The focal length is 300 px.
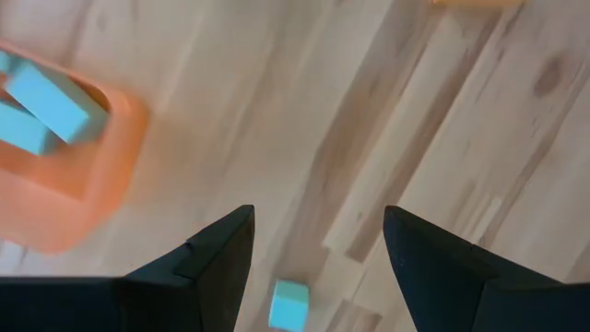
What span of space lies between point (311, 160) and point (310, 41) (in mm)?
101

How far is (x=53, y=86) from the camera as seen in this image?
22.2cm

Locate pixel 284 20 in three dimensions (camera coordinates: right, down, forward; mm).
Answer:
(-11, -124, 248)

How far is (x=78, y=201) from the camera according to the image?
270mm

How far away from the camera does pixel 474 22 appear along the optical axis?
0.817 ft

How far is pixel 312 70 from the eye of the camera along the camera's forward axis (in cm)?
25.5

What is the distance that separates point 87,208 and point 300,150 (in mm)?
194

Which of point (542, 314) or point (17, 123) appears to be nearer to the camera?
point (542, 314)

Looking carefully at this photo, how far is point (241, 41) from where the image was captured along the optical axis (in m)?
0.250

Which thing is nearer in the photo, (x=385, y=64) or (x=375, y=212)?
(x=385, y=64)

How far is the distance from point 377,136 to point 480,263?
0.676ft

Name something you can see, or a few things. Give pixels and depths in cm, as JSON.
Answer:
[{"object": "teal cube", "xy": [288, 304], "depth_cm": 25.8}, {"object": "orange bin", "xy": [68, 174], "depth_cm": 26.7}]

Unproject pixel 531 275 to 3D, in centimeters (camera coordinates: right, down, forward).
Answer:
(5.0, 2.3, 6.2)

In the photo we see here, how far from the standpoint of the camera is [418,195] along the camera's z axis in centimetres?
27.3

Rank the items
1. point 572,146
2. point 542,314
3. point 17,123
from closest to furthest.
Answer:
point 542,314 → point 17,123 → point 572,146

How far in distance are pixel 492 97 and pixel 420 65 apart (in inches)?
2.76

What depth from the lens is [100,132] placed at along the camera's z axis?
25.9 centimetres

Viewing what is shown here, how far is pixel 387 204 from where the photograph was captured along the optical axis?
0.898 ft
